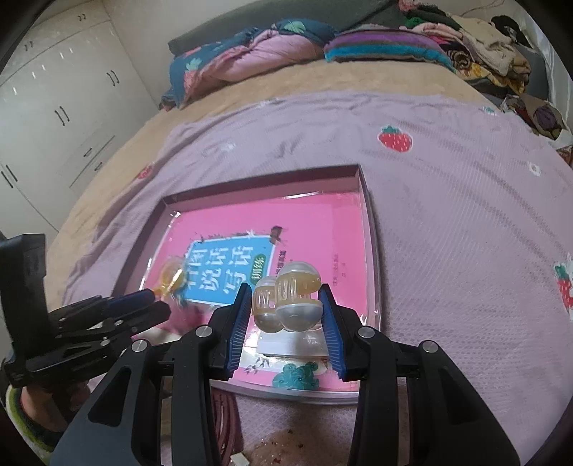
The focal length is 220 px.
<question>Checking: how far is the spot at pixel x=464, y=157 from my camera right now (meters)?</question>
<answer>0.229 m or so.</answer>
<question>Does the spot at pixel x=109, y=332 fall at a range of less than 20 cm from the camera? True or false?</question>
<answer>true</answer>
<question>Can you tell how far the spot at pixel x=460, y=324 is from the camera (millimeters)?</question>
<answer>I'd say 129 mm.</answer>
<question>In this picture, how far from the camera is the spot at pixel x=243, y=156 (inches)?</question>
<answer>Somewhere near 14.6 in.</answer>
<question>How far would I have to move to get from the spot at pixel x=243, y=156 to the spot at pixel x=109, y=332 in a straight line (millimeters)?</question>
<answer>It's about 342 mm.</answer>
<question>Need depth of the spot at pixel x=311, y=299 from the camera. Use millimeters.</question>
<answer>103 mm, roughly.</answer>
